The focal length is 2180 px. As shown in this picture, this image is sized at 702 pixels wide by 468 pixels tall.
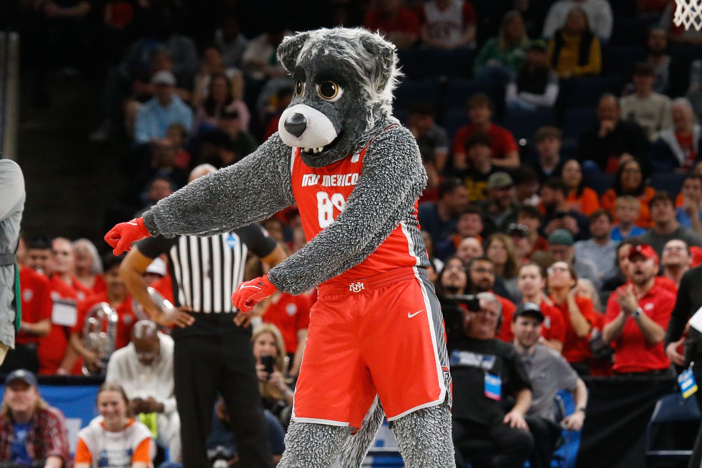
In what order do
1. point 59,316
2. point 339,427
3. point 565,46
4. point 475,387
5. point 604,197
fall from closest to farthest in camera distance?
point 339,427, point 475,387, point 59,316, point 604,197, point 565,46

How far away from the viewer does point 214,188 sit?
318 inches

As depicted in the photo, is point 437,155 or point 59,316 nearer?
point 59,316

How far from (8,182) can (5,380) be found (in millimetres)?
5339

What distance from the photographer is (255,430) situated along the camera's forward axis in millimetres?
11195

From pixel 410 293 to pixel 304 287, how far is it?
41 cm

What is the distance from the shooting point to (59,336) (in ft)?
52.7

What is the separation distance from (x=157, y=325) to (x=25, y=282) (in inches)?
40.5

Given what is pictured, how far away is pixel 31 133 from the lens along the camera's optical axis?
78.1ft

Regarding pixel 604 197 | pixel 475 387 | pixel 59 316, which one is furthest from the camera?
pixel 604 197

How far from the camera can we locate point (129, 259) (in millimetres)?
11578

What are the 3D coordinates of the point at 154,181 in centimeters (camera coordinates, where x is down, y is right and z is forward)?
(-46, -171, 1902)

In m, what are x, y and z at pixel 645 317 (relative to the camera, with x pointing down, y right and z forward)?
(0.53, 1.88, 13.93)

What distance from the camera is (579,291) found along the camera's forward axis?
15.4 metres

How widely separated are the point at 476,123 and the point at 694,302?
8.75 metres

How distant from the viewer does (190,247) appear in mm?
11297

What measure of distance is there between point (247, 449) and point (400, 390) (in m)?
3.93

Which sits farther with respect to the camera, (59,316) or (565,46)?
(565,46)

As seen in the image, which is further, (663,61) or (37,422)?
(663,61)

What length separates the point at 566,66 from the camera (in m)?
22.6

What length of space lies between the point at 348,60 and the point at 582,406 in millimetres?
6274

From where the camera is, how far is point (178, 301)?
11.4 metres

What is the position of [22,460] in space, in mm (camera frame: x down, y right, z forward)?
(1382, -2009, 13328)
